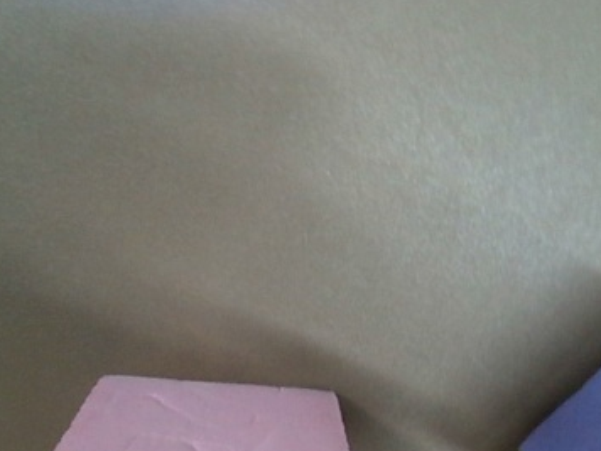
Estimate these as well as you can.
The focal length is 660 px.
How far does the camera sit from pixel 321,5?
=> 160 millimeters
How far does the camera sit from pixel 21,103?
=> 158 millimeters
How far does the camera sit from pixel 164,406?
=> 153 millimeters
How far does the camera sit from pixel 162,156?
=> 162 millimeters
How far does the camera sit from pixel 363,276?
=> 171 millimeters
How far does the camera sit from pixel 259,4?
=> 159 millimeters
